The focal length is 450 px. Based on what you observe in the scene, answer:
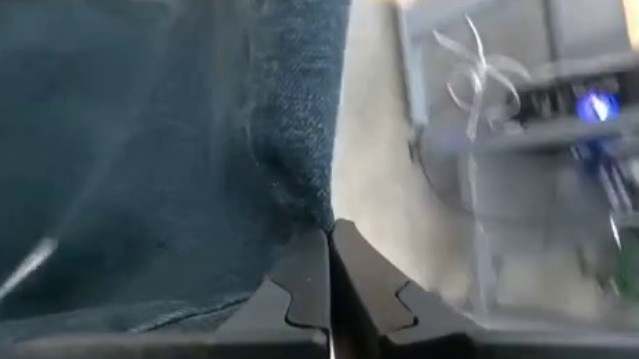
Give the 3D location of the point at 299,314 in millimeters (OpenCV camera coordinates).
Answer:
(-3, 19, 62)

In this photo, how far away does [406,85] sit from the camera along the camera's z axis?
1.824 meters

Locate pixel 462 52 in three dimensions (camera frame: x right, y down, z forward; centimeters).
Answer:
(62.2, -55.9, 200.3)

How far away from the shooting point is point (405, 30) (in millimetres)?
1817

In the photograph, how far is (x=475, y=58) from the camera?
2047 mm

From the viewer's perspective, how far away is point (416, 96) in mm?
1801

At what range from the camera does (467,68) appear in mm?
2014

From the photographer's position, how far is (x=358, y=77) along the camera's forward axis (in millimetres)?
1678

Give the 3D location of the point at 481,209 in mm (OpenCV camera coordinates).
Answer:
(658, 123, 1895)

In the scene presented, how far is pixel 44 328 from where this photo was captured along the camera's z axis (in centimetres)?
25.2

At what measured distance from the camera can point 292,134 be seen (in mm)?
115

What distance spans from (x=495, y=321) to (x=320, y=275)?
6.589ft

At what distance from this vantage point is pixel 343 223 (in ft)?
0.336

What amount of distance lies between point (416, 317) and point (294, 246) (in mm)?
31
